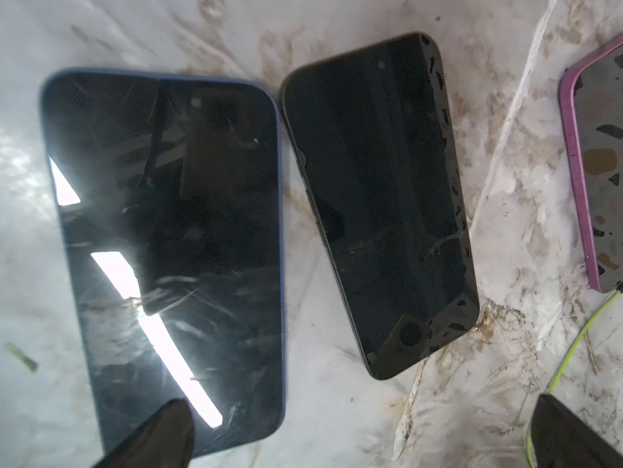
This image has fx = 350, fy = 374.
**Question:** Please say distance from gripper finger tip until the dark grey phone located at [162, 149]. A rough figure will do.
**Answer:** roughly 10 cm

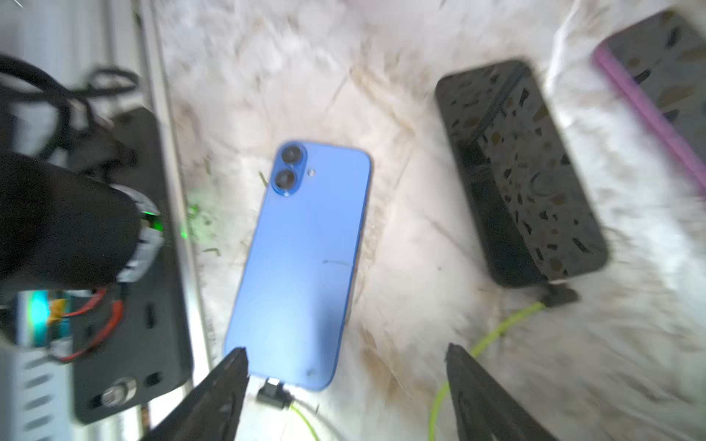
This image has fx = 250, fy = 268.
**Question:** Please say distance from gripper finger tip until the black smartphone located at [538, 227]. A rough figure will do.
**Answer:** roughly 14 cm

